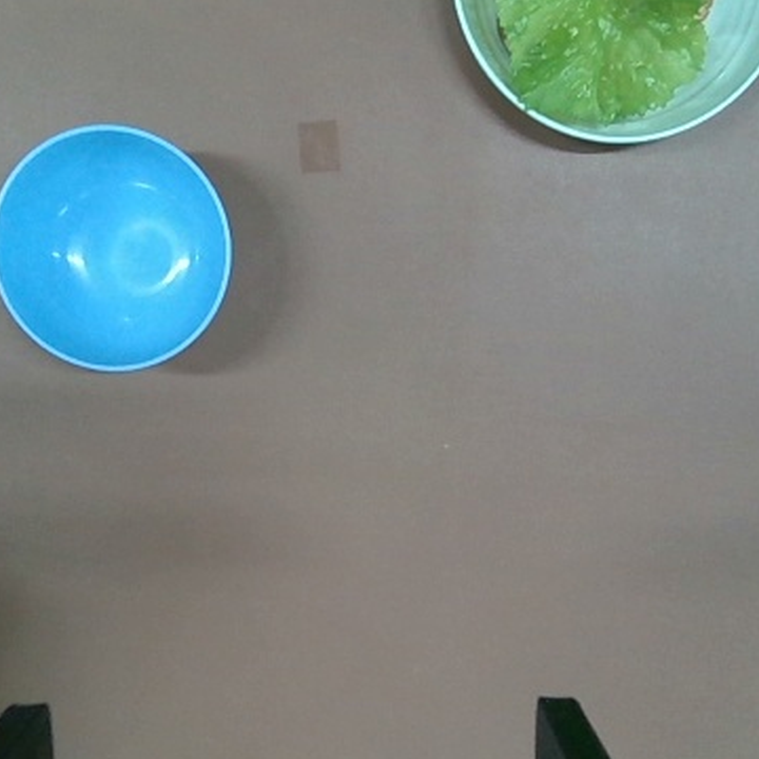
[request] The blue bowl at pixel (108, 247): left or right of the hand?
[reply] left
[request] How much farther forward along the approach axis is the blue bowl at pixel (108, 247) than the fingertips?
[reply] around 14 in
